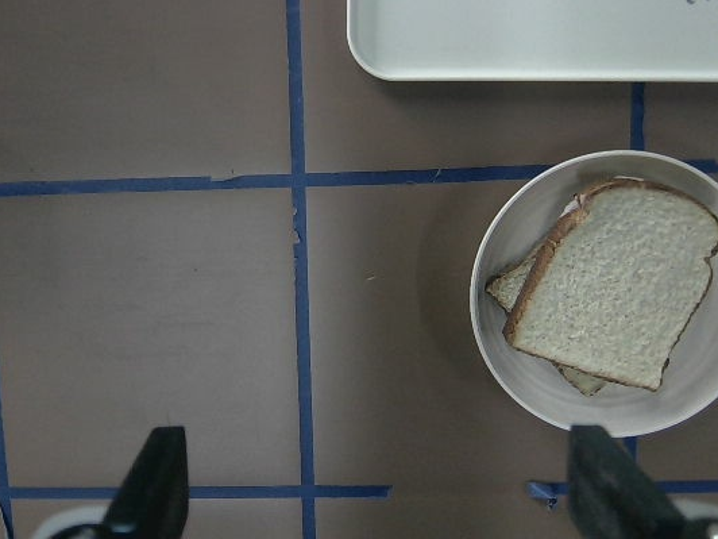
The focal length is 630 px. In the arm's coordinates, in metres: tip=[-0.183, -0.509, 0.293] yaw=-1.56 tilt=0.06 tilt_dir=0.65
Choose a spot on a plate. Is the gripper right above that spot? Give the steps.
Plate: at (711, 353)
Where the gripper would land: (359, 269)
Offset right in the image ≈ 0.251 m
Offset up in the image ≈ -0.062 m
Image right, in the arm's axes = (cos(yaw), sin(yaw)) = (cos(-1.56), sin(-1.56)) = (0.011, -1.000)
Image up, in the arm's axes = (-sin(yaw), cos(yaw)) = (1.000, 0.011)
Move = offset right * image right + offset up * image up = 0.251 * (0.011, -1.000) + (-0.062) * (1.000, 0.011) = (-0.059, -0.252) m
Goal = tip + move = (-0.183, -0.509) + (-0.059, -0.252) = (-0.242, -0.761) m
Length of the move = sqrt((-0.059)^2 + (-0.252)^2) = 0.259 m
Lined up (within 0.02 m)? 0.259 >= 0.02, so no
